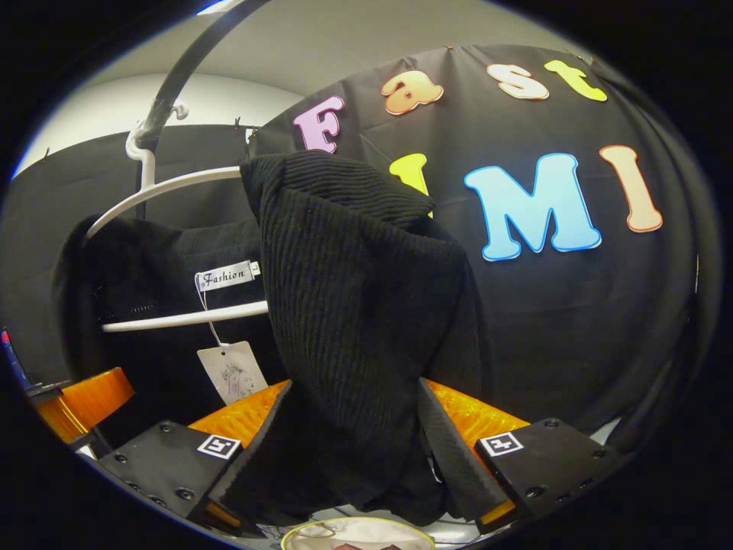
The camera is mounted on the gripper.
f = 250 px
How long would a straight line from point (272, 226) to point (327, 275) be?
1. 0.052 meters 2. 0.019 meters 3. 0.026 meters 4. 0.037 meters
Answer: 4
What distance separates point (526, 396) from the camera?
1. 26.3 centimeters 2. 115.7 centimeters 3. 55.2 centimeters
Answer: 3
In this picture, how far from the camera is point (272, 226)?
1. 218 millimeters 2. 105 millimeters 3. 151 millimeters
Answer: 2
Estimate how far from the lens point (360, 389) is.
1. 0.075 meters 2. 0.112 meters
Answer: 2
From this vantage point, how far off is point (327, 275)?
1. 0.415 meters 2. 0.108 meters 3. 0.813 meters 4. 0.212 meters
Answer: 2
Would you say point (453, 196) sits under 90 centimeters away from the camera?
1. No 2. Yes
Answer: 2
